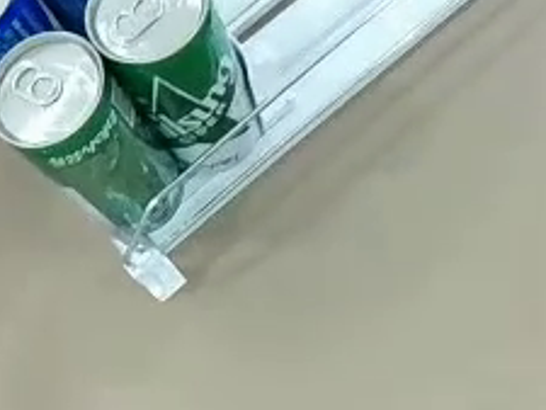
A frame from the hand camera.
Input: Set the gripper width for the hand-held can located at x=59, y=107: how wide is it?
Output: around 48 mm
Input: What's the distance to the hand-held can located at x=59, y=107 from the camera position?
Output: around 338 mm
